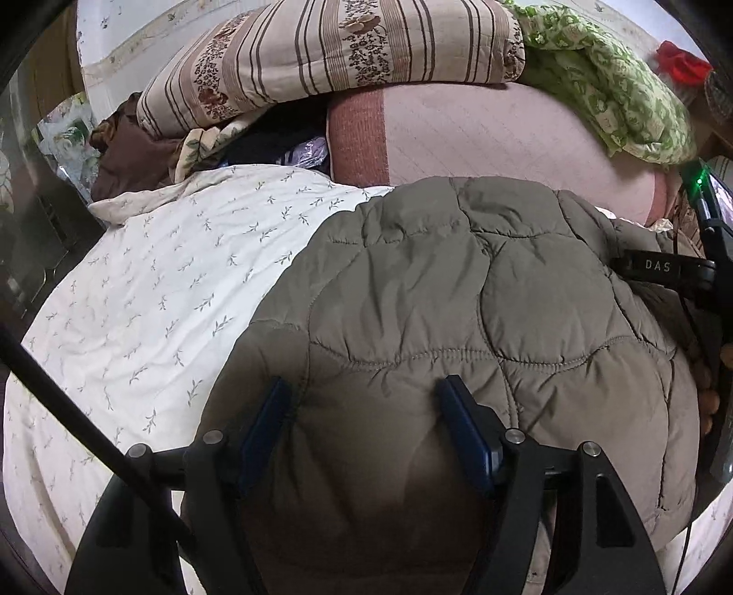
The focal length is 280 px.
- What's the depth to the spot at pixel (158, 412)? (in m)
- 0.186 m.
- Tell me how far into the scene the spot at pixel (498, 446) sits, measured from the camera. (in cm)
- 6.8 cm.
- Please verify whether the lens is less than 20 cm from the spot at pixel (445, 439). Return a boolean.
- True
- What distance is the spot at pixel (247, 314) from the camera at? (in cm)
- 25.9 cm.
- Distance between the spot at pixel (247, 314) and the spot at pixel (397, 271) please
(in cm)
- 16.7 cm.
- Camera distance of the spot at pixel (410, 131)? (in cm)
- 39.3 cm.
